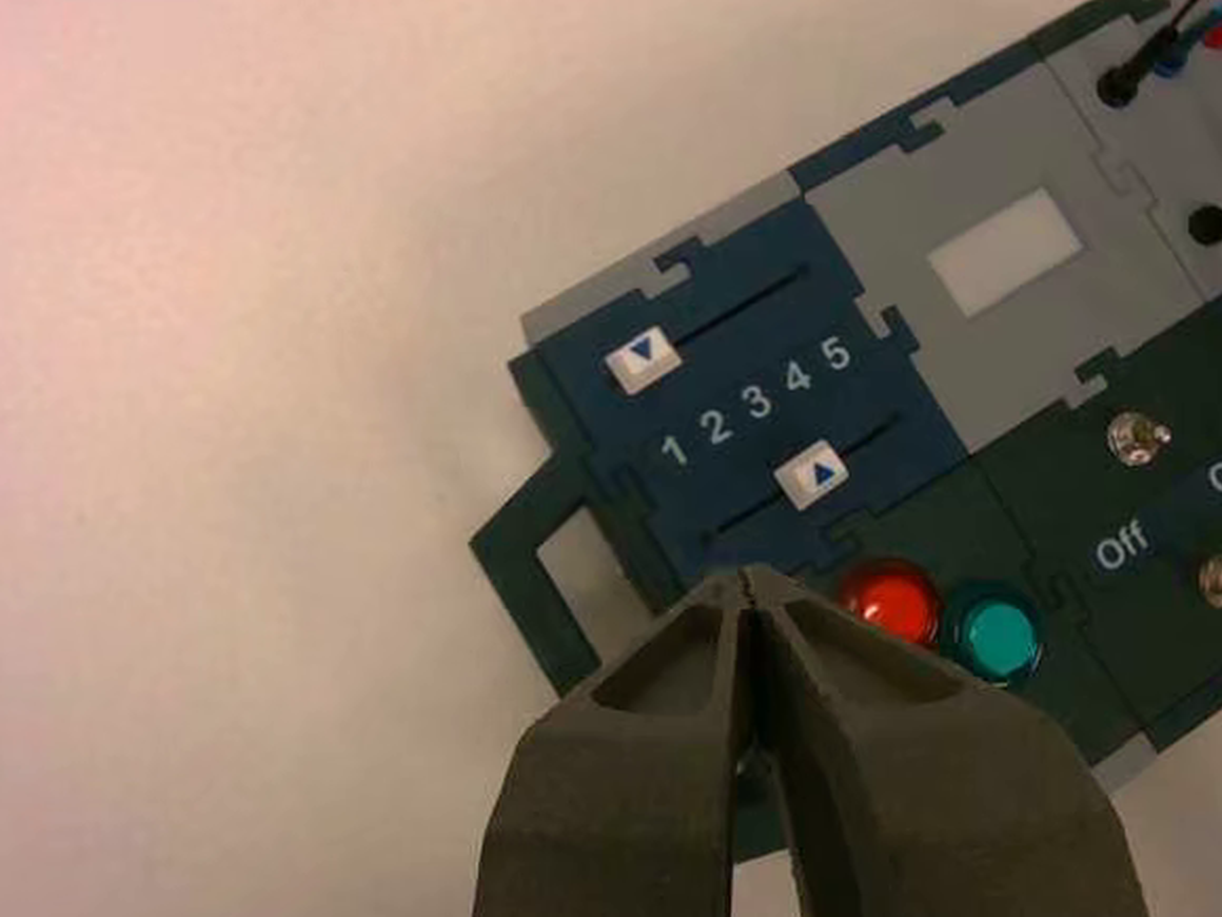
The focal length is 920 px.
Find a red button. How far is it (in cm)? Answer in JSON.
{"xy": [888, 593], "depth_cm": 26.8}
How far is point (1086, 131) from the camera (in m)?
0.30
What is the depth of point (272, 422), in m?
0.35
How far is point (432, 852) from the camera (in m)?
0.34
